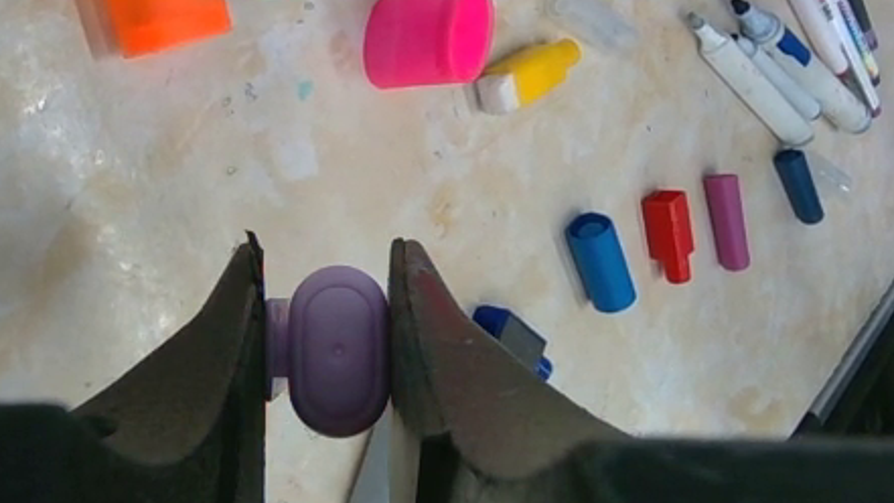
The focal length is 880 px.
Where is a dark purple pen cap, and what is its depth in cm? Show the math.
Pixel: (331, 321)
Edges: (328, 268), (328, 435)
Span in pixels = 435 - 268 = 167 px
Real span: about 2.3 cm
Distance = focal length * real span / span in pixels = 880 * 2.3 / 167 = 12.1 cm
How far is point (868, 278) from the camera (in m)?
0.471
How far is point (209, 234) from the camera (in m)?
0.203
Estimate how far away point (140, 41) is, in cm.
18.0
